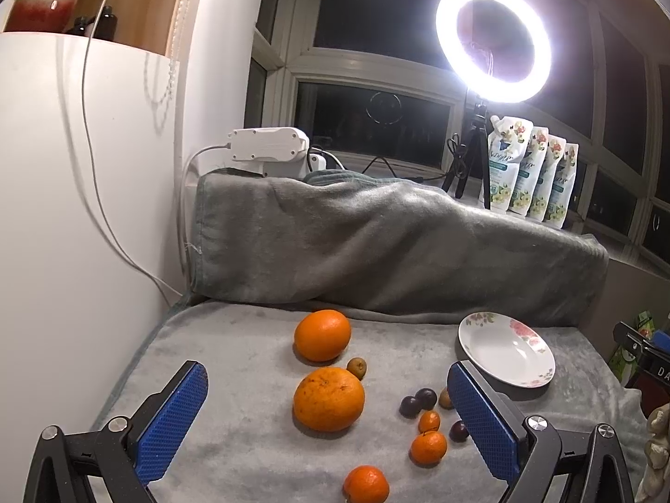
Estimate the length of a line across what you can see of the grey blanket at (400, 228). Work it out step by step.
Actual size ≈ 21.7 cm
Opposite edges: (392, 315), (405, 181)
Apparent size = sqrt((405 - 392)^2 + (315 - 181)^2) = 135 px
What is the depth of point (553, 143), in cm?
47.2
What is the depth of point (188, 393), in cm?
9.0
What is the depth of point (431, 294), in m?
0.45
